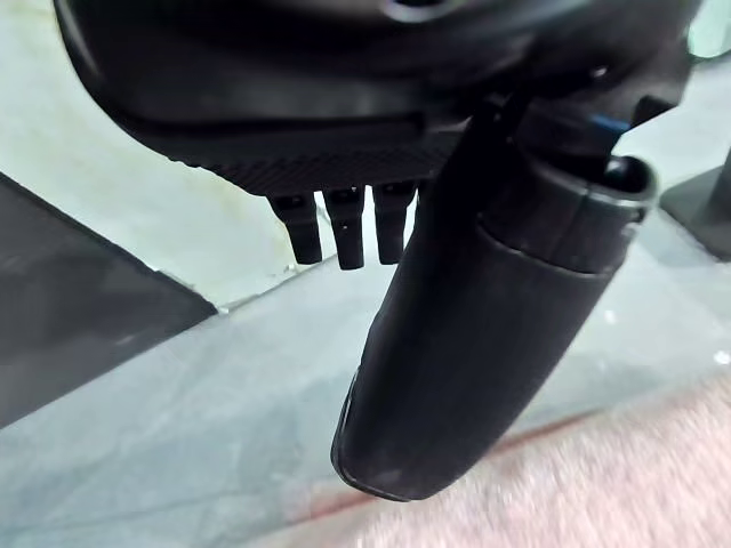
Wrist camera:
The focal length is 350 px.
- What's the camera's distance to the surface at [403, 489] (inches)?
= 3.3
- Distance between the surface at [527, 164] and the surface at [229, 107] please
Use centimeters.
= 4.5
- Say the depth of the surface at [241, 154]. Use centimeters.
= 6.5
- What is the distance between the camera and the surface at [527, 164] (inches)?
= 1.9
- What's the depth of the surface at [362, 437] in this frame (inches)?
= 3.0
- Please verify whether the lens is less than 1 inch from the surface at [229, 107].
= no
